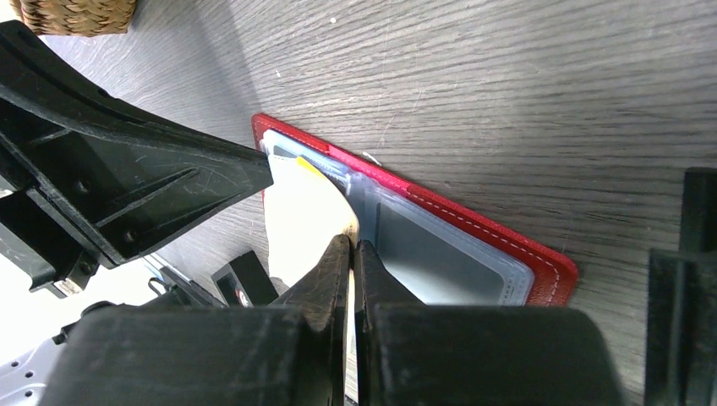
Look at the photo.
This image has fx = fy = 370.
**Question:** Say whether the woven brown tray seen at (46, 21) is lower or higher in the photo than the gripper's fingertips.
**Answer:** Higher.

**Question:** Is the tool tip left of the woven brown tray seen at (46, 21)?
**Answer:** No.

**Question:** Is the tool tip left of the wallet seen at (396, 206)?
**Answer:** Yes.

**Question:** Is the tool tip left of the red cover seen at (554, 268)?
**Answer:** Yes.

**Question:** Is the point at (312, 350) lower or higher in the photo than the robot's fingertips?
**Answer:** Lower.

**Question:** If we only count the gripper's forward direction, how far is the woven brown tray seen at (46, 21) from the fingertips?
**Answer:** 133 millimeters.

